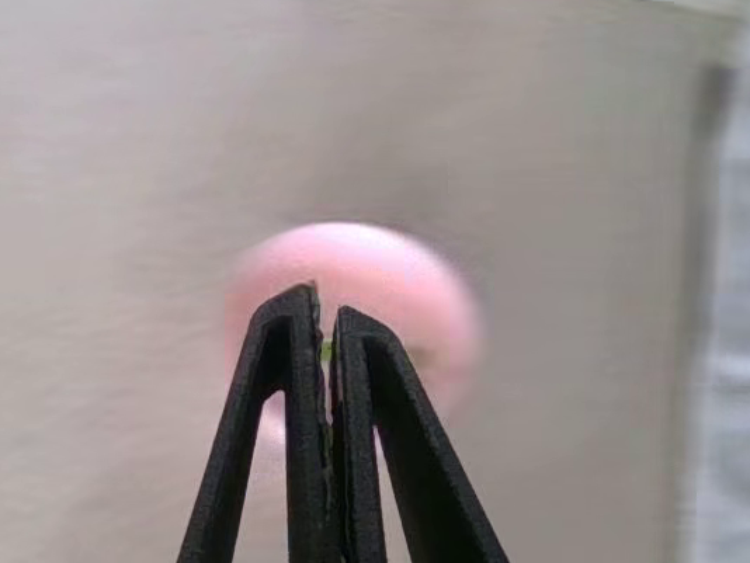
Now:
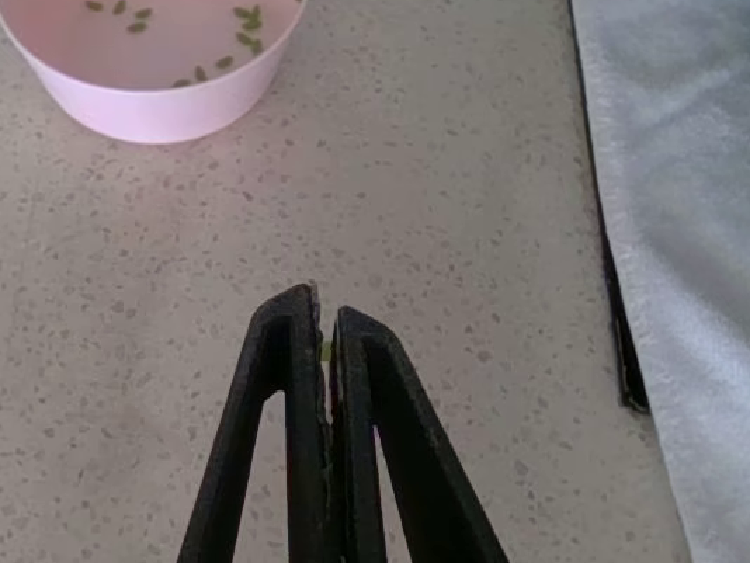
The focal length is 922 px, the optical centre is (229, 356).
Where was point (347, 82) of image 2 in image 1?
[487, 425]
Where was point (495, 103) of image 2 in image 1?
[610, 472]
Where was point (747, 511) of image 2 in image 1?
out of view
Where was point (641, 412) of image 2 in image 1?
out of view
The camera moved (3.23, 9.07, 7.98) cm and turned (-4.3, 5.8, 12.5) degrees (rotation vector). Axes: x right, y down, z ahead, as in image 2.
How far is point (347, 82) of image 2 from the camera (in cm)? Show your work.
Match in image 1: (487, 425)
Lens distortion: small
Without the rotation = (487, 425) rotated by (4.3, -5.8, -12.5) degrees = (390, 309)
Shift in y = 309 - 82 = 227 px
Pixels from centre = 309 - 356 = -47 px
Depth = (focal length * move down - pixels from centre * move ahead) / shift = (922 * 9.07 - (-47) * 7.98) / 227 = (8362.54 - (-375.06)) / 227 = 8737.6 / 227 = 38.5 cm
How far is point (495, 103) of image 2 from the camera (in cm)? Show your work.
Match in image 1: (610, 472)
Lens distortion: small
Without the rotation = (610, 472) rotated by (4.3, -5.8, -12.5) degrees = (512, 328)
Shift in y = 328 - 103 = 225 px
Pixels from centre = 328 - 356 = -28 px
Depth = (focal length * move down - pixels from centre * move ahead) / shift = (922 * 9.07 - (-28) * 7.98) / 225 = (8362.54 - (-223.44)) / 225 = 8585.98 / 225 = 38.2 cm
